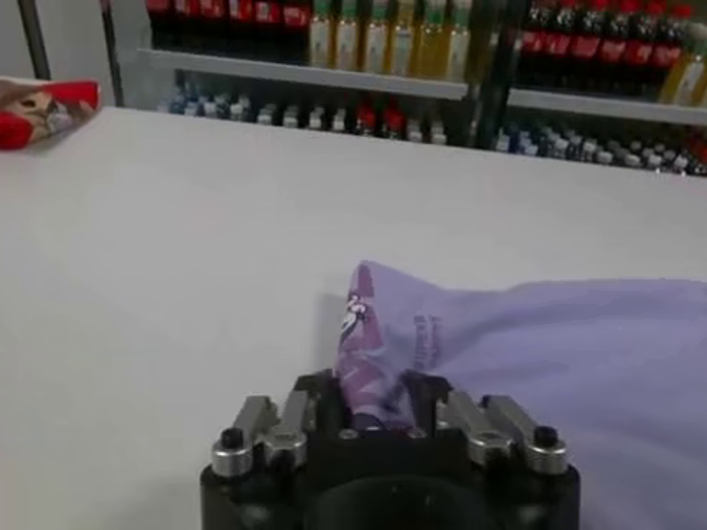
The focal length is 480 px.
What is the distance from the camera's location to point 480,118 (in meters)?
1.200

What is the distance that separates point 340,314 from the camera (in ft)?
0.931

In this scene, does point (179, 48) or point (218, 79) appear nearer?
point (179, 48)

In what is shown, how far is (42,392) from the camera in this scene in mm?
214

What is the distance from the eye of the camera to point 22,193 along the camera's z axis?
359mm

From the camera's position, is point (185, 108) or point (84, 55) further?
point (84, 55)

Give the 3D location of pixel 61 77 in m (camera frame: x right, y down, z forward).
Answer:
(-1.203, -0.771, 1.912)

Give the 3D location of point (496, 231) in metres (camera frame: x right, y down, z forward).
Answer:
(0.118, -0.028, 0.394)

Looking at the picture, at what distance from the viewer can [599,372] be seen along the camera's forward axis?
10.05 inches

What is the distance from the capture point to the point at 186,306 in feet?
0.899

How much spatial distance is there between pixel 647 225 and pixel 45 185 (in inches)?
20.60

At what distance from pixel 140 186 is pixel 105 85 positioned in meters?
1.881

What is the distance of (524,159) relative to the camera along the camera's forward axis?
0.548 meters

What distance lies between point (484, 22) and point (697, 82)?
2.009ft

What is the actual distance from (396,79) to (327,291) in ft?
3.482

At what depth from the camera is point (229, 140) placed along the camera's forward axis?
19.71 inches

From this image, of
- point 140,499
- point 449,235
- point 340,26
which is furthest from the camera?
point 340,26

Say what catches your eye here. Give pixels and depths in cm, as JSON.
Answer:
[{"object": "T-shirt", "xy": [604, 375], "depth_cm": 25.3}]
